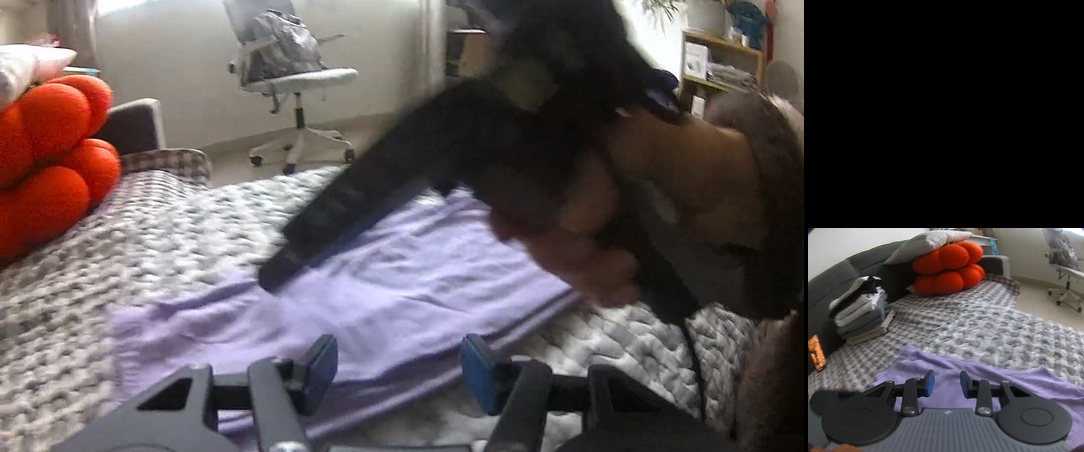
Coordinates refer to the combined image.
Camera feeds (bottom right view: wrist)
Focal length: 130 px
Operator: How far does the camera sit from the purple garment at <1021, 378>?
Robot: around 0.168 m
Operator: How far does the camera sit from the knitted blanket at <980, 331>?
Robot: around 0.278 m
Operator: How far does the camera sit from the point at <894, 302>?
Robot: around 0.607 m
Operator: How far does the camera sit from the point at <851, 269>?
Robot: around 0.494 m
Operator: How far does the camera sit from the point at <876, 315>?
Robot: around 0.373 m
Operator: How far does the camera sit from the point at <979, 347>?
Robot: around 0.246 m
